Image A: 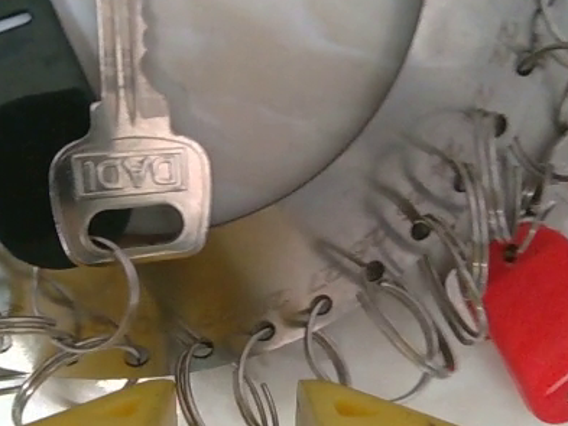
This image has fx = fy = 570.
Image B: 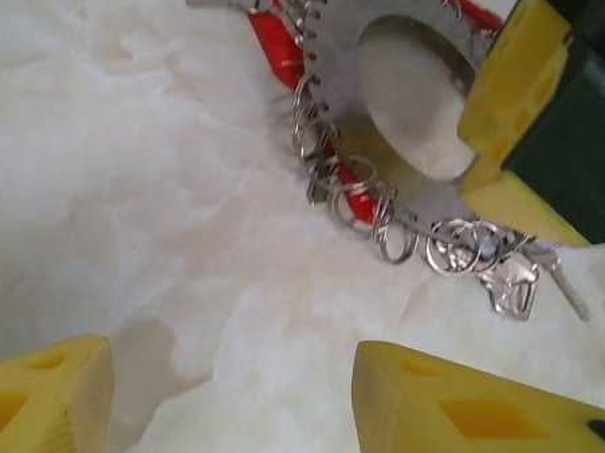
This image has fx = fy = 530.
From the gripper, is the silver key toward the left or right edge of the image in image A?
left

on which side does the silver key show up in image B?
right

